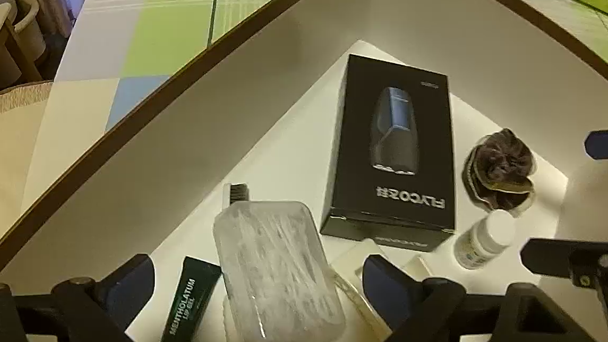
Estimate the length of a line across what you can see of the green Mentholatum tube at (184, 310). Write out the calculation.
Real size ≈ 2.0 cm
Edges: (171, 305), (202, 318)
Apparent size = √((202 - 171)² + (318 - 305)²) = 34 px
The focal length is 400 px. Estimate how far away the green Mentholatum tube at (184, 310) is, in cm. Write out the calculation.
Distance = focal length × real size / apparent size = 400 × 2.0 / 34 = 23.5 cm
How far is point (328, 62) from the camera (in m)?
0.316
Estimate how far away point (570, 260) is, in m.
0.128
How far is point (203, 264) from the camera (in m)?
0.243
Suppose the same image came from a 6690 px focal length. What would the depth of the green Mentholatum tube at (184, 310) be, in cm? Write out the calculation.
Distance = focal length × real size / apparent size = 6690 × 2.0 / 34 = 393.5 cm
